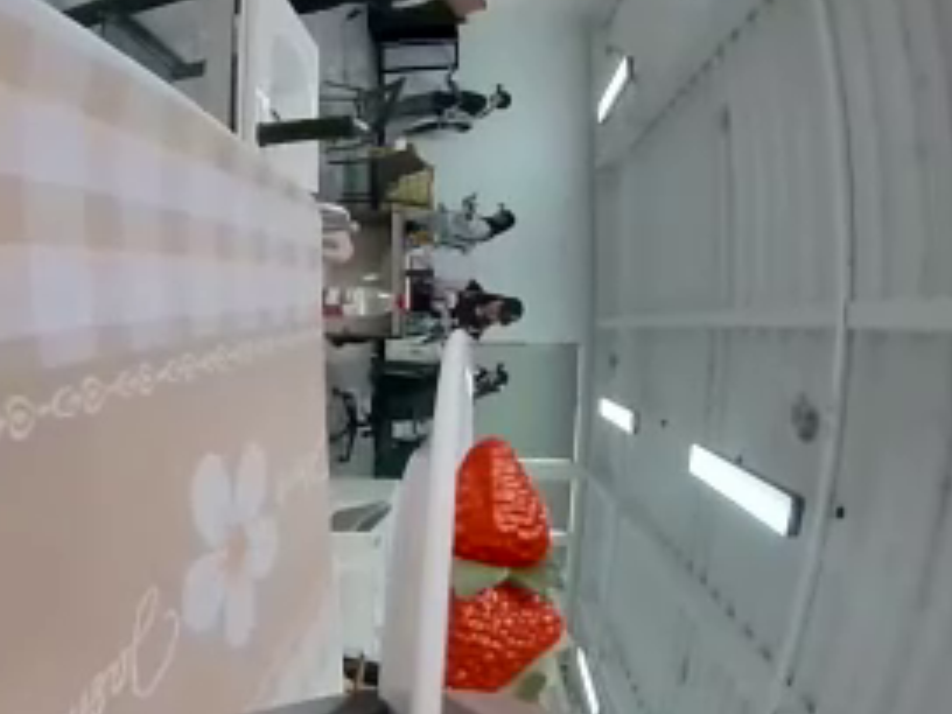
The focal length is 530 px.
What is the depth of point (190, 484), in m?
0.357
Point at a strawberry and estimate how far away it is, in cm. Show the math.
Position in the image: (488, 551)
Edges: (502, 439), (502, 568)
Size in the image = 568 - 439 = 129 px
True size: about 3.5 cm
Distance = focal length * true size / size in the image = 530 * 3.5 / 129 = 14.4 cm
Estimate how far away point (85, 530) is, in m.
0.249
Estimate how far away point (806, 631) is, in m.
2.247
